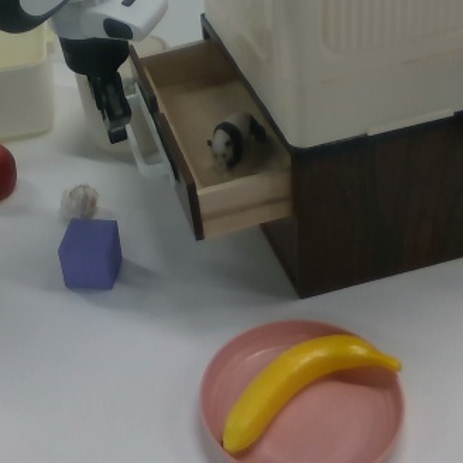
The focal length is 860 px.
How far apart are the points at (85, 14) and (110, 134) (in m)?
0.203
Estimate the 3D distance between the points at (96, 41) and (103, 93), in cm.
6.7
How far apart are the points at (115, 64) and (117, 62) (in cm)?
0.5
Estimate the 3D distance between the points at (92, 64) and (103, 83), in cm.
2.9
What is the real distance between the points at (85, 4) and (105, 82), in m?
0.107
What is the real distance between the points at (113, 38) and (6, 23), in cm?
15.5
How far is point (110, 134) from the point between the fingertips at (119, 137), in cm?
2.0
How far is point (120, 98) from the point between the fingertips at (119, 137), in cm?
7.4
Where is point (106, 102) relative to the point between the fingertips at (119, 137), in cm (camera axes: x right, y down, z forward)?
-1.3, -4.1, -7.4
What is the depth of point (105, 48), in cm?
91.4
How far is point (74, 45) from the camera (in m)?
0.911
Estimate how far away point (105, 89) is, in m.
0.942
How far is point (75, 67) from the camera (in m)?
0.933
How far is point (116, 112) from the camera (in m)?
0.941
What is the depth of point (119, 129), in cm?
101.7
